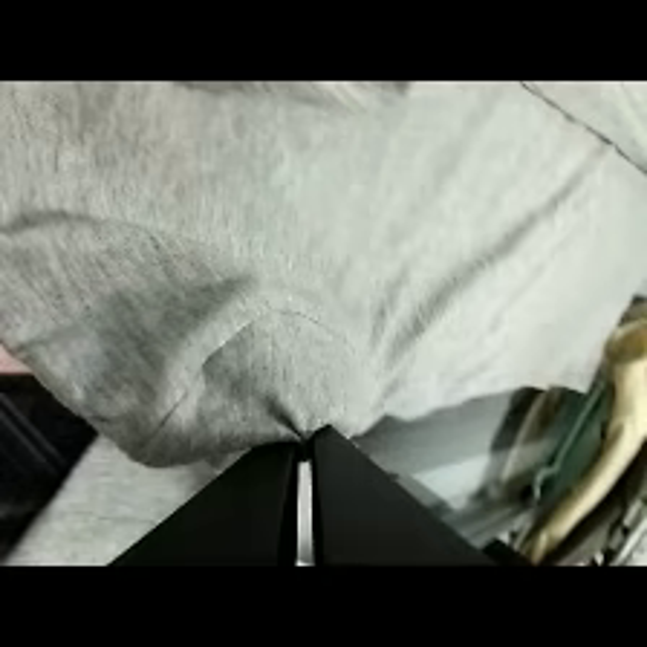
1. Tell which is farther away: the surface at (x=509, y=431) or the surface at (x=622, y=368).
the surface at (x=622, y=368)
2. How far back is the surface at (x=570, y=483) relative to the surface at (x=495, y=509), as seen by the camera? Report lengths in metres. Roughly is fine.
0.11 m
3. What's the straight distance from the surface at (x=509, y=431) over to the surface at (x=483, y=472)? Report lengths in metres. Roughly is fine.
0.04 m
4. Which is farther away in this picture, the surface at (x=576, y=443) or the surface at (x=483, y=472)?
the surface at (x=576, y=443)
5. The surface at (x=538, y=524) — depth? Report lengths in metres. Roughly is fine.
0.81 m
6. Judging from the image, how far is the surface at (x=538, y=524) from the surface at (x=622, y=368)? Report lengths in metres. Roughly is fine.
0.21 m
